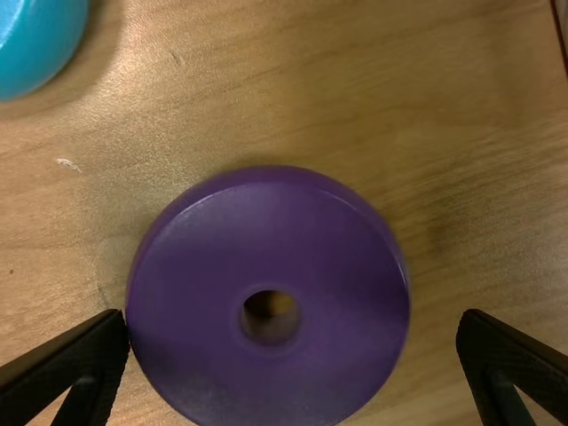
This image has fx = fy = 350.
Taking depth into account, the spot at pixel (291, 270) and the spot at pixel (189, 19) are 0.072 metres apart.
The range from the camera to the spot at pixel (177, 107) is 0.097 metres.
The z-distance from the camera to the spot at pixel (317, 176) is 0.089 metres.
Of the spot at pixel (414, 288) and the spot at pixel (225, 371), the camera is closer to the spot at pixel (225, 371).
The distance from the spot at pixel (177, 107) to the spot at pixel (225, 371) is 0.073 metres.
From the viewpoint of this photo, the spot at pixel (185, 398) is 0.091 metres away.
